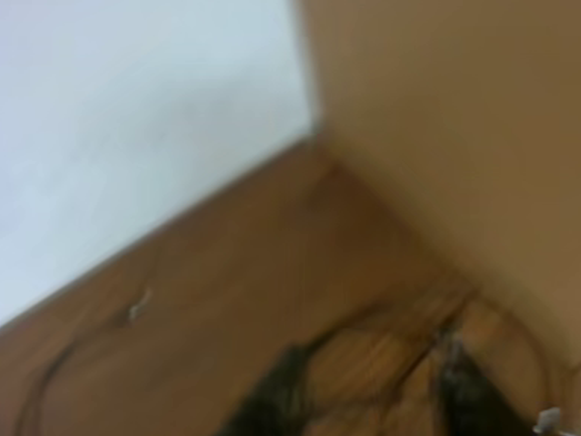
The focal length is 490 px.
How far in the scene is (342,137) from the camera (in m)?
0.591

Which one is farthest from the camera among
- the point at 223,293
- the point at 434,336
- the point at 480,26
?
the point at 223,293

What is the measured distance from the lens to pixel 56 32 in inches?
15.69

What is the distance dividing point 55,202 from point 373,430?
361 millimetres

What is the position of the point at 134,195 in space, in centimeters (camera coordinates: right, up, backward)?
(-16.0, 2.4, -54.3)

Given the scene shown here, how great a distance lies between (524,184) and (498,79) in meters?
0.089

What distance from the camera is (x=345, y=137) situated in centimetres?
58.7

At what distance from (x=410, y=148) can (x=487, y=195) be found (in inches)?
3.83

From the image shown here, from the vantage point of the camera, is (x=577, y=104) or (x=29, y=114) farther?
(x=29, y=114)

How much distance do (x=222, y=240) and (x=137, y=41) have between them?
0.783 ft

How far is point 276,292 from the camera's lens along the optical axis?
1.770 feet

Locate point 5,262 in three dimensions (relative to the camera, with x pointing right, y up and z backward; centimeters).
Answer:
(-26.3, -4.1, -50.0)

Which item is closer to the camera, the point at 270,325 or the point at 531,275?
the point at 531,275

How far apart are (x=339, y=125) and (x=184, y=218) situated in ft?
0.710

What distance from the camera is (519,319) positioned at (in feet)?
1.570

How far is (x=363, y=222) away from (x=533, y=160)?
0.259m

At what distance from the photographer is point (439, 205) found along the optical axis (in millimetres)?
492

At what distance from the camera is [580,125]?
11.24 inches

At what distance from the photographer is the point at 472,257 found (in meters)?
0.494

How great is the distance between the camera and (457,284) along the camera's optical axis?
512 millimetres

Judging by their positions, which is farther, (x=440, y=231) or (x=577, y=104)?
(x=440, y=231)

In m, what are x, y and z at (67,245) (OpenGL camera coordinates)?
(-0.221, -0.027, -0.532)

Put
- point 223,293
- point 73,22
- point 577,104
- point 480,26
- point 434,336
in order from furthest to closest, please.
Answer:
1. point 223,293
2. point 434,336
3. point 73,22
4. point 480,26
5. point 577,104
